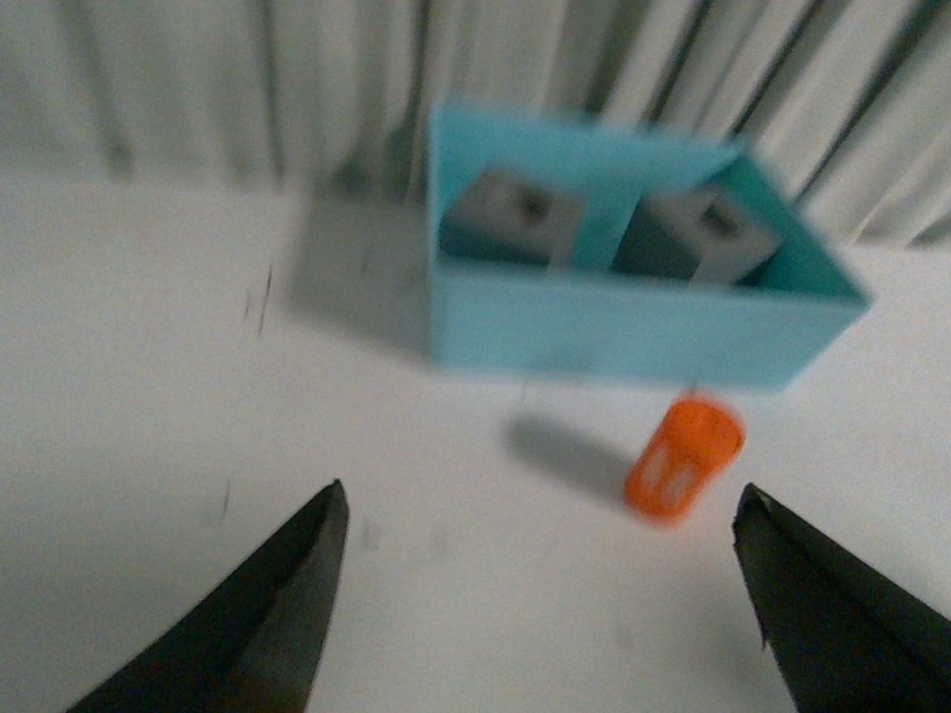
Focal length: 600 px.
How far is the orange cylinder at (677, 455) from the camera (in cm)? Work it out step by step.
Physical size ≈ 3.9 cm
Endpoints: (652, 439), (713, 478)
Size in the image = √((713 − 652)² + (478 − 439)²) = 72 px
Depth = focal length × physical size / size in the image = 600 × 3.9 / 72 = 32.5 cm
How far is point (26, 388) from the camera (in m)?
0.349
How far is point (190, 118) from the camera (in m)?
0.530
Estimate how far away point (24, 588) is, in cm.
28.5
